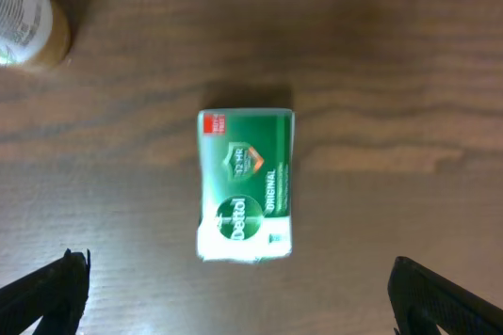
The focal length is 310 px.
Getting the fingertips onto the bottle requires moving 97 mm to the left, 70 mm up and 68 mm forward.
